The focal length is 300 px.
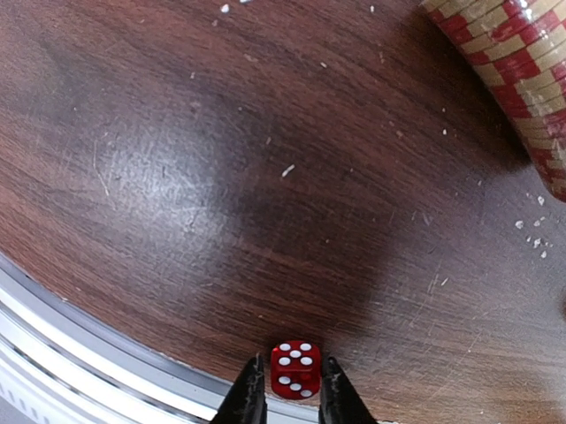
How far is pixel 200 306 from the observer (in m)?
0.094

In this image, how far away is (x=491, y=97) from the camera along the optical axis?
2.93 inches

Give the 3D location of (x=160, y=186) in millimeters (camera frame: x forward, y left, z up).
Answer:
(83, 37, 7)

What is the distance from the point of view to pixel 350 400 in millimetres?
64

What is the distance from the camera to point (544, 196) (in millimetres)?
82

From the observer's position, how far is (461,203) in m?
0.084

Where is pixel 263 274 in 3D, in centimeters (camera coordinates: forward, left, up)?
(9.0, 0.7, -2.0)

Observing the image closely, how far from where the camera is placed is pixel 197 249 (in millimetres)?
88

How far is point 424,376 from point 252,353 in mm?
73

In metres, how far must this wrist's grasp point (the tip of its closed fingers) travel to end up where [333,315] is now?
0.024

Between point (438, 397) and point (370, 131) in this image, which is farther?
point (438, 397)

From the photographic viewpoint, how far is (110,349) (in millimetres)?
103

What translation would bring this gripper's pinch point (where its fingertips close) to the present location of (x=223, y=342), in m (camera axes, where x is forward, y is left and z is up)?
(0.006, 0.024, 0.008)

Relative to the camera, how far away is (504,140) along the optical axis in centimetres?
7.8

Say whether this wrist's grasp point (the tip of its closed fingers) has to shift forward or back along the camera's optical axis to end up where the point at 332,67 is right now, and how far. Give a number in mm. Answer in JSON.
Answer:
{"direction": "back", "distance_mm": 18}

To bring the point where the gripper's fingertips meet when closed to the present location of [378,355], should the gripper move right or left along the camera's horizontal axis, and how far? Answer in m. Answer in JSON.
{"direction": "right", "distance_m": 0.033}

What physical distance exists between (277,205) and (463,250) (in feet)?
0.209

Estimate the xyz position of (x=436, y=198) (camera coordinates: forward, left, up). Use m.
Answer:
(0.083, -0.045, 0.004)

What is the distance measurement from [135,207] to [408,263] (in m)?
0.087

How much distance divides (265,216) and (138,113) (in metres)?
0.049

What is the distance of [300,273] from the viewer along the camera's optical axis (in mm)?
90

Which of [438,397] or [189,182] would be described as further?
[438,397]

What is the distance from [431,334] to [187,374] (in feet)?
0.321

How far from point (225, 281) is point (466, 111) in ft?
0.299

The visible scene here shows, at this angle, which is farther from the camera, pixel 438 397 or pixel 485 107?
pixel 438 397
